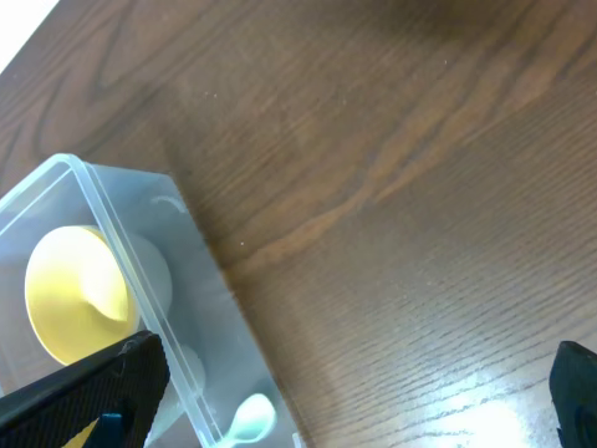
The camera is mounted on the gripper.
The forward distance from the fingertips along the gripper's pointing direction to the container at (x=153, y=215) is 25.6 centimetres.
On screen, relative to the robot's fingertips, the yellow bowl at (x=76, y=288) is higher.
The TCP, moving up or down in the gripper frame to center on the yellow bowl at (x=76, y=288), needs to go 12.3 centimetres down.
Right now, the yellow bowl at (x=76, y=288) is 34.5 centimetres from the gripper tips.
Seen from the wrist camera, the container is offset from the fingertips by 18.0 centimetres to the left.
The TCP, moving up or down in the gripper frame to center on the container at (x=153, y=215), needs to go 7.3 centimetres down.
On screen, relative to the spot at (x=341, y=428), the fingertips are higher.
